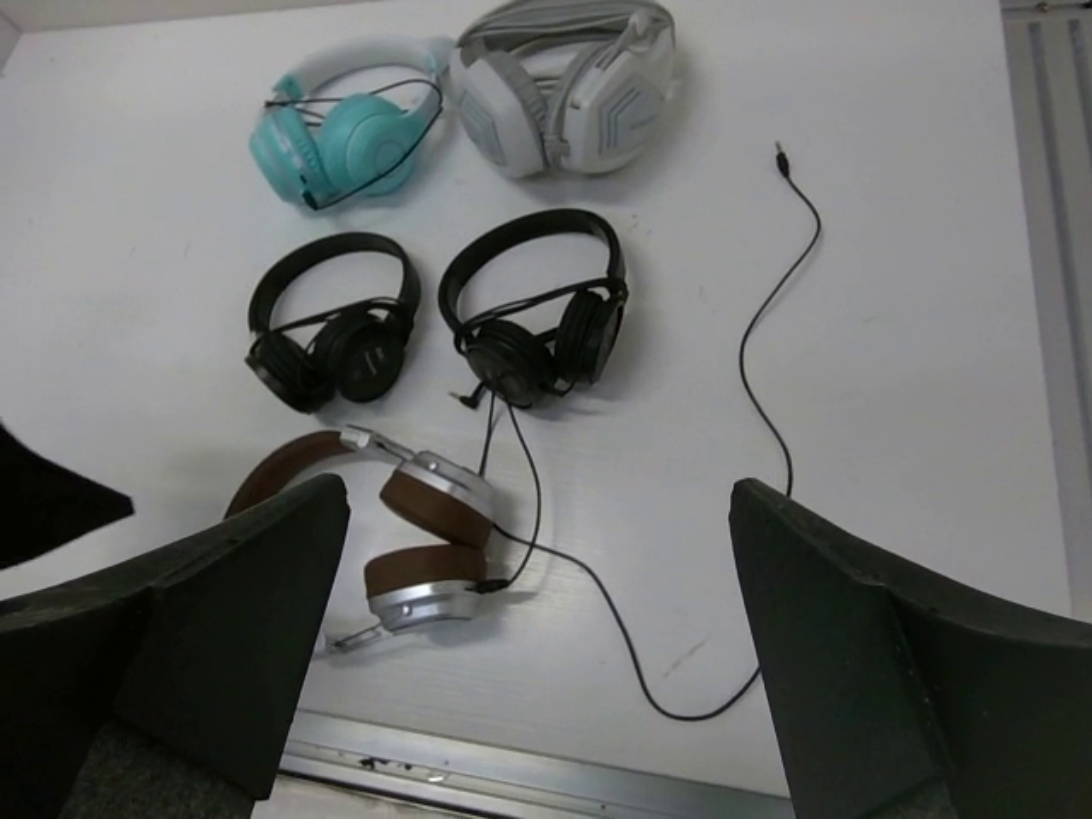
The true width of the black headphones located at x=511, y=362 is 12.9 centimeters.
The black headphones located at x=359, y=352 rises 6.6 centimeters from the tabletop.
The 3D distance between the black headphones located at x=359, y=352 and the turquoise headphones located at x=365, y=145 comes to 18.9 centimeters.
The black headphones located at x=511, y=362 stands 6.6 centimeters high.
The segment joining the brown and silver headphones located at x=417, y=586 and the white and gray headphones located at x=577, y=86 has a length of 37.2 centimeters.
